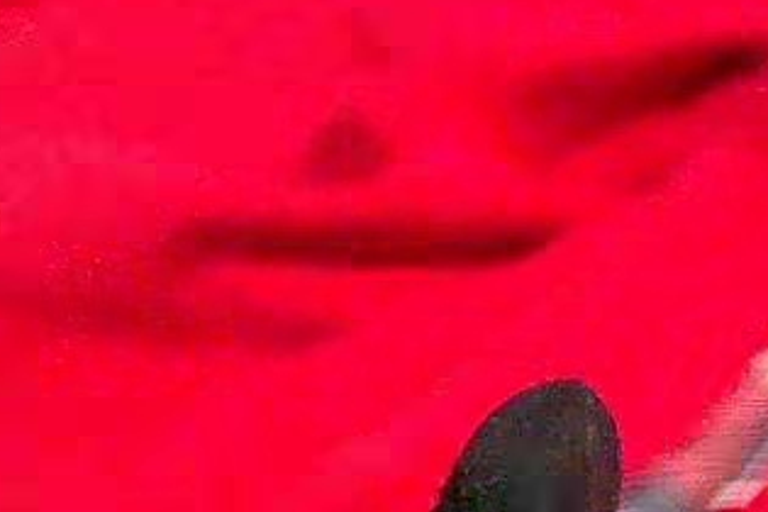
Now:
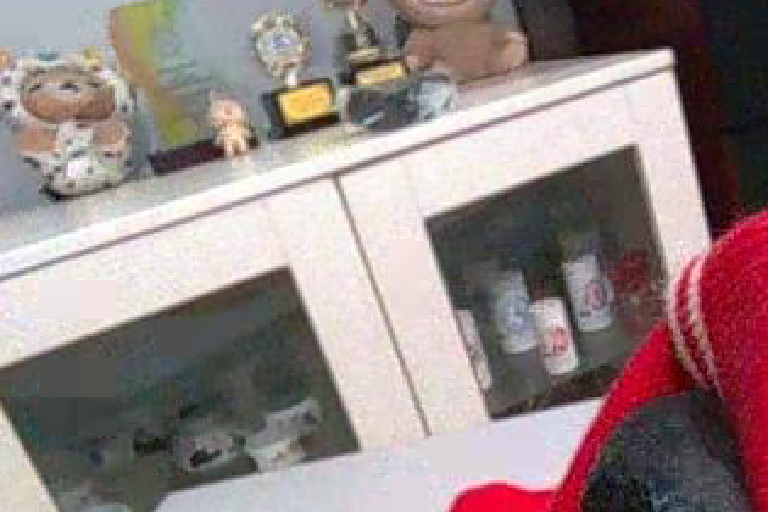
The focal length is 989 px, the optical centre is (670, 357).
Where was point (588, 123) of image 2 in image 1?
out of view
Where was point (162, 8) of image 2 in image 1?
out of view
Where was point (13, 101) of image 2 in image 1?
out of view
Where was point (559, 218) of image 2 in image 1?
out of view
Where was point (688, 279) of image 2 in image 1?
moved
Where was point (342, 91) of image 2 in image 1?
out of view
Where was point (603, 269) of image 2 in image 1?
out of view
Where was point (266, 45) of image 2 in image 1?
out of view
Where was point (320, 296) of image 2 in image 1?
out of view
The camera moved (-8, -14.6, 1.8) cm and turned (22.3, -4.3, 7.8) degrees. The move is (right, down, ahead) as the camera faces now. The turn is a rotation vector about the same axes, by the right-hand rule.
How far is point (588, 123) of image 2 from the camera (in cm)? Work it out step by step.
In image 1: out of view, so can't triangulate
Depth by eye ~ 100.2 cm
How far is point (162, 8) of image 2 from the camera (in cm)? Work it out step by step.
In image 1: out of view, so can't triangulate
Depth by eye ~ 102.7 cm
